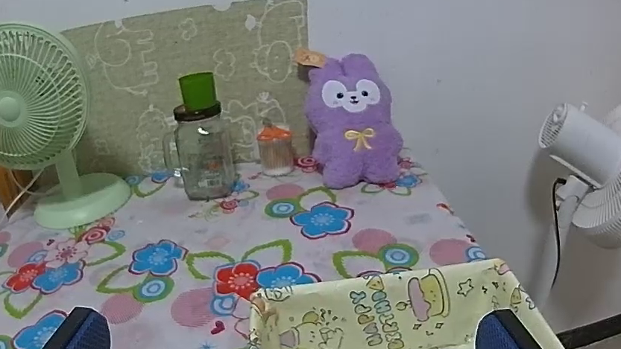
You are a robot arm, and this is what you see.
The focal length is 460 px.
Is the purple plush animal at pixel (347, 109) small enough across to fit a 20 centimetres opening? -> Yes.
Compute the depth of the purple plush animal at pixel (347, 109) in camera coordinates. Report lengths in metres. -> I'd say 0.683 metres.
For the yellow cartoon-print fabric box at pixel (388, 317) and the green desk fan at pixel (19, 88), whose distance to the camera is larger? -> The green desk fan is more distant.
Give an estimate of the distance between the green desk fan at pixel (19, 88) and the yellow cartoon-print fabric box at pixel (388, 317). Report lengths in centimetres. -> The distance is about 51.7 centimetres.
